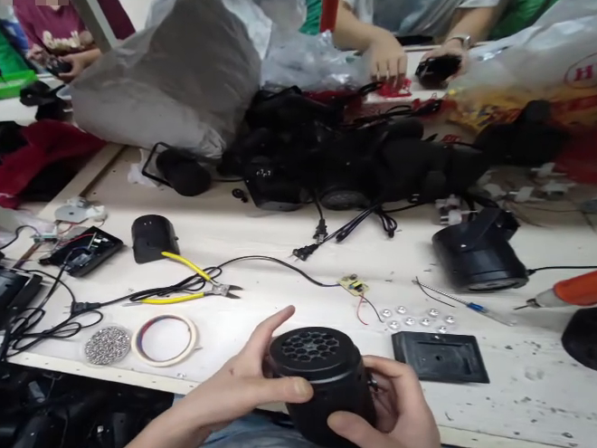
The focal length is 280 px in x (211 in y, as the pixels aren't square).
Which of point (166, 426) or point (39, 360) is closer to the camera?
point (166, 426)

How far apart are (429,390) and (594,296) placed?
19.9 cm

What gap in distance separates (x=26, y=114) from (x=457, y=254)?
1.248 meters

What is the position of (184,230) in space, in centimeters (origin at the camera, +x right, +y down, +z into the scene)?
(-20.9, 1.3, 49.0)

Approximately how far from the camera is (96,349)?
31.0 centimetres

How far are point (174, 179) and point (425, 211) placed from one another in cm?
44.4

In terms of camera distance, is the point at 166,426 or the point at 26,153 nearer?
the point at 166,426

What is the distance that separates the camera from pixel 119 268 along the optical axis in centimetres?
41.9

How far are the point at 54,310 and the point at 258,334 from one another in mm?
352

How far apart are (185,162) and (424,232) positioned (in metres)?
0.451

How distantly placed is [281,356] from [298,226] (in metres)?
0.322

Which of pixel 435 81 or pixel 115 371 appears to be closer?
pixel 115 371

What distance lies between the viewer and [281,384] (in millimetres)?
182

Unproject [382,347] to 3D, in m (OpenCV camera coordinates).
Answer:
(0.107, 0.209, 0.357)

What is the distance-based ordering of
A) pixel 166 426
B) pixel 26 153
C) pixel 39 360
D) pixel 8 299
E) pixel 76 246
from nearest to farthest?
pixel 166 426
pixel 39 360
pixel 8 299
pixel 76 246
pixel 26 153

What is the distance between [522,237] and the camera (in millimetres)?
501

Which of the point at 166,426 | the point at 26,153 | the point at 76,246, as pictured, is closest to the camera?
the point at 166,426

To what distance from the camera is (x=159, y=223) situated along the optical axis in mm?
465

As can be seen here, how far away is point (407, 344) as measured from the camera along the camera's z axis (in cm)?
33.1

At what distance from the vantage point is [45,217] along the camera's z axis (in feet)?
1.528

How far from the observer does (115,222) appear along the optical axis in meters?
0.490

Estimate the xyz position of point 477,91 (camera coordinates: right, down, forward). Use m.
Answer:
(0.351, -0.347, 0.749)

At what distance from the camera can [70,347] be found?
0.309 meters
